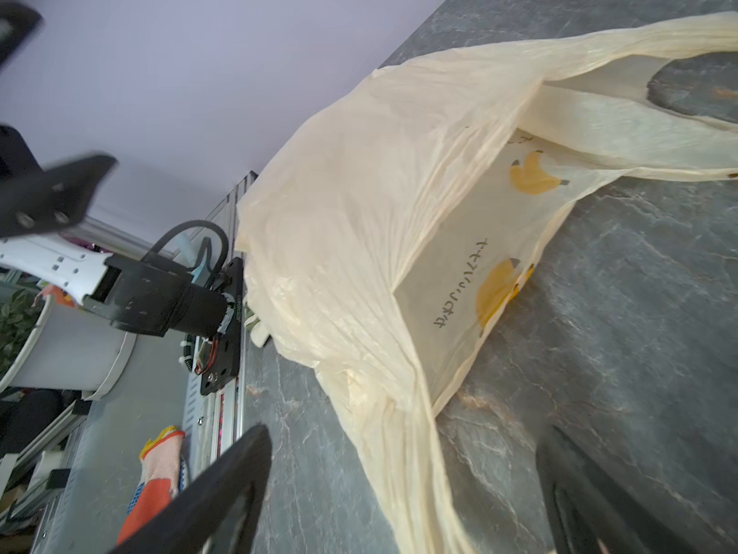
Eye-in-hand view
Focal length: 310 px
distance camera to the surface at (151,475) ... 43.2 cm
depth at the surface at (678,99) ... 19.8 cm
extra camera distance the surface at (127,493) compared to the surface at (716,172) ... 32.2 cm
